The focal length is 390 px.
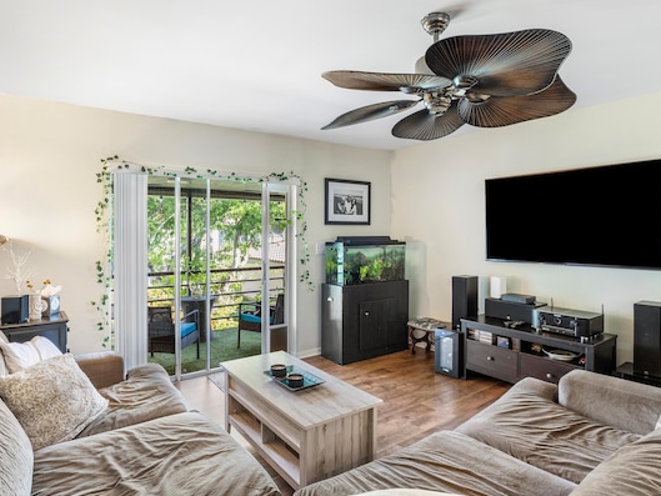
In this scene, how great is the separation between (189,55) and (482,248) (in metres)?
3.31

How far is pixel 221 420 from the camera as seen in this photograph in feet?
9.85

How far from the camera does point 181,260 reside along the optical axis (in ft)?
12.6

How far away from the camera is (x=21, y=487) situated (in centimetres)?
133

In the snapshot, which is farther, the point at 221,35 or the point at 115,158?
the point at 115,158

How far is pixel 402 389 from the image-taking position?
11.8 ft

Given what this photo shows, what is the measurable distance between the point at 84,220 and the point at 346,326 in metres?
2.73

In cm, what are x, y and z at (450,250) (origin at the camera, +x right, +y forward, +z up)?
(138, 453, -3)

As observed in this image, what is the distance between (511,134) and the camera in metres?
3.93

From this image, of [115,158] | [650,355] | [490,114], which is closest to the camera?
[490,114]

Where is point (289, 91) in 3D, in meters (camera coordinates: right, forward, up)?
(-0.32, 2.96, 1.20)

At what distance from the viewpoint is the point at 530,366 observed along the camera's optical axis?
11.0 feet

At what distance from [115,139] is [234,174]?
43.8 inches

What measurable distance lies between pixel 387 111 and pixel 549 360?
2535 mm

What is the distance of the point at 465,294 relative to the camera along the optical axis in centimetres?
393

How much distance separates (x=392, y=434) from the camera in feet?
9.07

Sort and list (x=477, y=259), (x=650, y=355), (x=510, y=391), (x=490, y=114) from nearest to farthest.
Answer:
(x=490, y=114) < (x=510, y=391) < (x=650, y=355) < (x=477, y=259)

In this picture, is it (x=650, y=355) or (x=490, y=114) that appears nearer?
(x=490, y=114)

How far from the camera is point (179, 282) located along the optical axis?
151 inches

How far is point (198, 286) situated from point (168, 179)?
1.11m

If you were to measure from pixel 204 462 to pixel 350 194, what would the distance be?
3.66 metres

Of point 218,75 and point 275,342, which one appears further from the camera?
point 275,342

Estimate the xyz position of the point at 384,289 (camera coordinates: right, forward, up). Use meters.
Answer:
(0.62, 4.55, -0.48)
